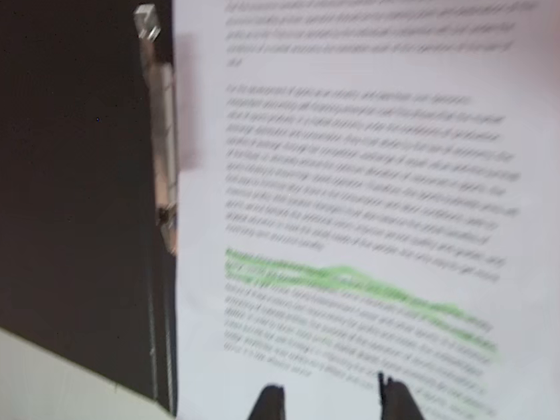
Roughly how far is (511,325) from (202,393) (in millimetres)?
194

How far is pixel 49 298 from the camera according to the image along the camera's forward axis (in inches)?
15.08

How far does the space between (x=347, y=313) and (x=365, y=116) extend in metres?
0.09

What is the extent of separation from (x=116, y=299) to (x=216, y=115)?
0.16 m

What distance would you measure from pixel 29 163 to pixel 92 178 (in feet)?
0.25

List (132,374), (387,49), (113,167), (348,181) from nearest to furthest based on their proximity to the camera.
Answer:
1. (387,49)
2. (348,181)
3. (113,167)
4. (132,374)

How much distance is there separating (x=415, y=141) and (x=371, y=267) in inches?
2.39

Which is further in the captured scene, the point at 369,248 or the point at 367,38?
the point at 369,248

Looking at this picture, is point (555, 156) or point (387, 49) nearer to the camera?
point (555, 156)

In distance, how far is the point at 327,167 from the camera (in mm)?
216

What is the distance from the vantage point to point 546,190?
0.532 ft

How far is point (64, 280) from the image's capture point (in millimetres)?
367

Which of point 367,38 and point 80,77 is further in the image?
point 80,77

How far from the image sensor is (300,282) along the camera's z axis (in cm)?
23.9

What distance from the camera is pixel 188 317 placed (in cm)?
29.2

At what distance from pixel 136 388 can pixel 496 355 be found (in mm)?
249

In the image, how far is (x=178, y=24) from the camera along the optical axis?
0.25 metres

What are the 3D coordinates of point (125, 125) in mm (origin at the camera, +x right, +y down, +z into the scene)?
(-97, -52, 295)

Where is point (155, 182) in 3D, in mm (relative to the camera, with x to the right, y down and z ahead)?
(-75, -18, 284)

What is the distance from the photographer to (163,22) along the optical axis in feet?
0.85

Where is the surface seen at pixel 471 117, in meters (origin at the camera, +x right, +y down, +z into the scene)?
(0.078, -0.035, 0.172)

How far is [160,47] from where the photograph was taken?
263mm

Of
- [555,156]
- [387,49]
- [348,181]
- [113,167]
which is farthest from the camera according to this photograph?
[113,167]
